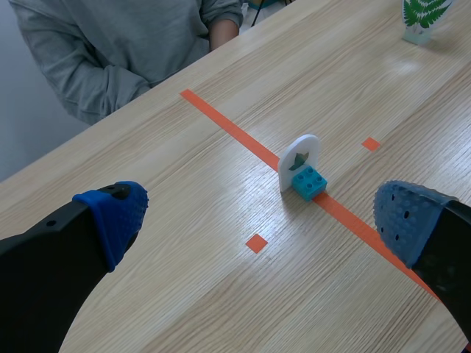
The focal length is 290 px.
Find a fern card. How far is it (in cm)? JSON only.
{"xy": [423, 13], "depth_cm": 48.4}
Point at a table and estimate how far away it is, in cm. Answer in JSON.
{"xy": [170, 295], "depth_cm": 33.8}
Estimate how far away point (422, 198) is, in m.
0.09
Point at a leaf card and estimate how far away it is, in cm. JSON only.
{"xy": [301, 156], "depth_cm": 34.9}
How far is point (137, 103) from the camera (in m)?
0.56
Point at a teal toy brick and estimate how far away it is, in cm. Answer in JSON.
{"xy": [309, 182], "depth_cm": 36.7}
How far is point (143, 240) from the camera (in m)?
0.39
